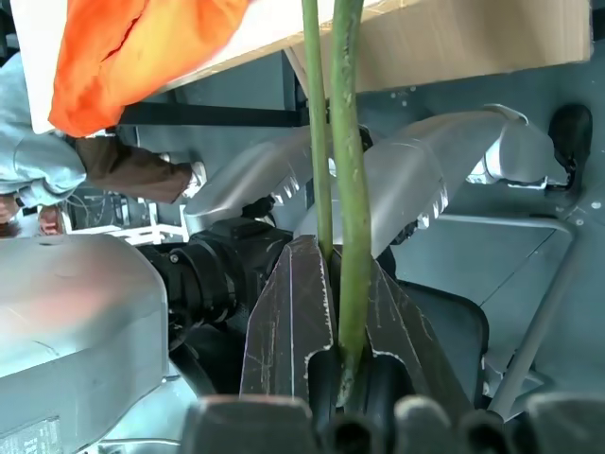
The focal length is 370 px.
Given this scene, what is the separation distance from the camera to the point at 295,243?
0.282ft

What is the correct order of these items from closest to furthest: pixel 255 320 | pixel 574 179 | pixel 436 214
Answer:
pixel 255 320
pixel 436 214
pixel 574 179

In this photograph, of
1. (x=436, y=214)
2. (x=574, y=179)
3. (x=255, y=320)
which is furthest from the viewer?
(x=574, y=179)

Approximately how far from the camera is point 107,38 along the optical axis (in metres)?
0.32

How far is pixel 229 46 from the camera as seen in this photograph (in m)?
0.28

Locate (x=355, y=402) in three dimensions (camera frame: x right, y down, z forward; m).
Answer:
(0.010, 0.031, 0.064)

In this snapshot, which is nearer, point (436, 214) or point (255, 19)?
point (255, 19)

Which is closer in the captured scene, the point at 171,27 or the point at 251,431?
the point at 251,431

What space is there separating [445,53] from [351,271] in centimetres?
69.8

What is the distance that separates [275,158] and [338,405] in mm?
476

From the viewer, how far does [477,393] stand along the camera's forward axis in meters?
0.55

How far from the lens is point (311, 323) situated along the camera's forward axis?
6.3 centimetres

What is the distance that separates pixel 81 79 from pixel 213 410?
39.5 cm

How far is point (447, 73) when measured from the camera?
2.119 ft

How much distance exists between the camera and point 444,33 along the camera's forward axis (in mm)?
634

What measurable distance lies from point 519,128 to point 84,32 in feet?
1.60

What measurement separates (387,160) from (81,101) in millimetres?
306

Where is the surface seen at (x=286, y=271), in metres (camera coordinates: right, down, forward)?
(-0.002, 0.009, 0.076)

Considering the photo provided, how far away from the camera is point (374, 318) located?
6.6 cm

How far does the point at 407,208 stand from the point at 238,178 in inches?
9.64

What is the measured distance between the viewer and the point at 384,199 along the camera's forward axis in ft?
1.02

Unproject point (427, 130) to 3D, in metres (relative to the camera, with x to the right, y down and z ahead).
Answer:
(0.133, -0.098, 0.381)
